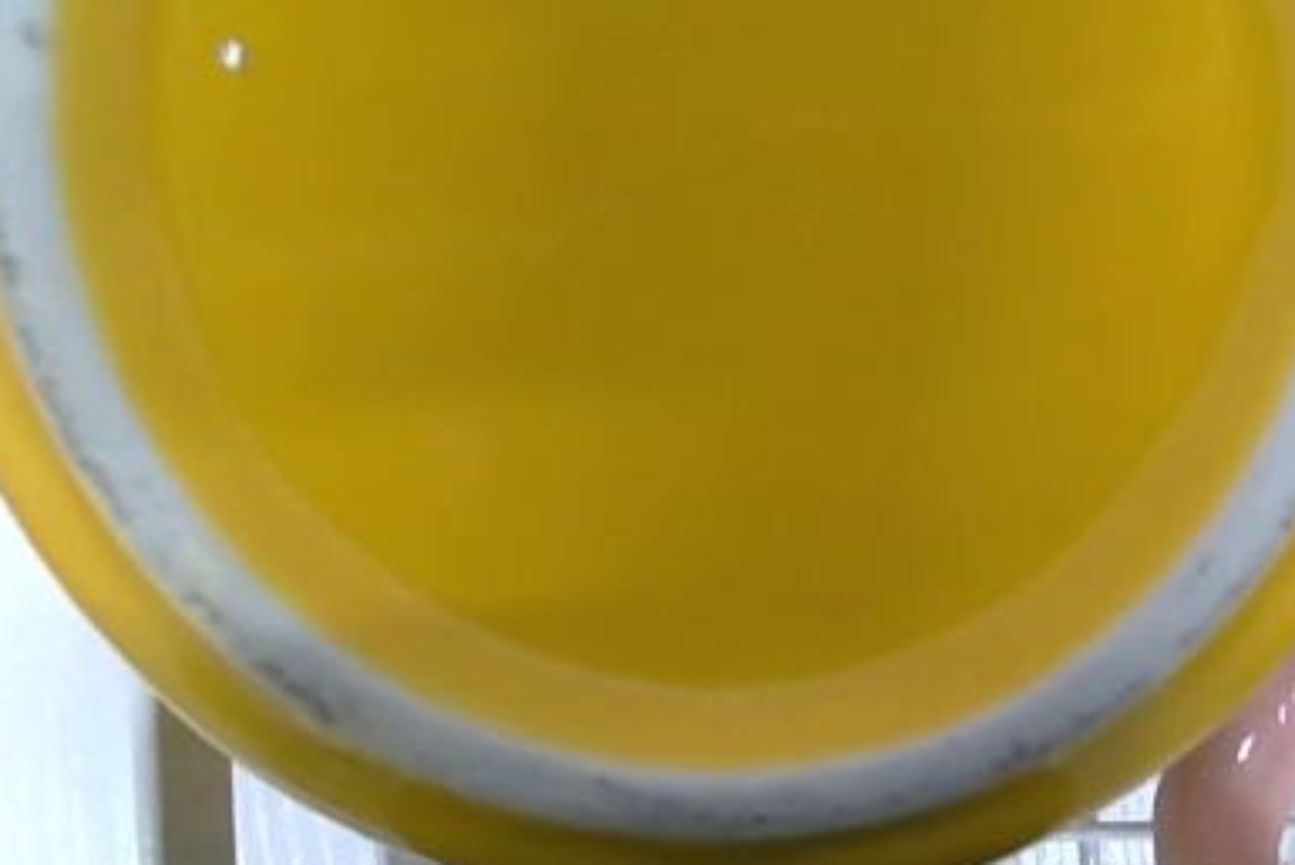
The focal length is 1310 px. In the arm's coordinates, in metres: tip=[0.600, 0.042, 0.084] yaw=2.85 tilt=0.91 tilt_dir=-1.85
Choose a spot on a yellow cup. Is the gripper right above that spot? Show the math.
Yellow cup: pixel (704, 334)
Spot straight below the gripper: (759, 753)
Gap right in the image ≈ -0.002 m
Gap up in the image ≈ 0.033 m
Image right, in the arm's axes = (cos(yaw), sin(yaw)) = (cos(2.85), sin(2.85)) = (-0.958, 0.287)
Image up, in the arm's axes = (-sin(yaw), cos(yaw)) = (-0.287, -0.958)
Move = gap right × image right + gap up × image up = -0.002 × (-0.958, 0.287) + 0.033 × (-0.287, -0.958) = (-0.008, -0.032) m
Target = tip + move = (0.600, 0.042) + (-0.008, -0.032) = (0.592, 0.010) m
Distance to move = √((-0.008)² + (-0.032)²) = 0.033 m
Lined up (within 0.02 m)? 0.033 ≥ 0.02, so no
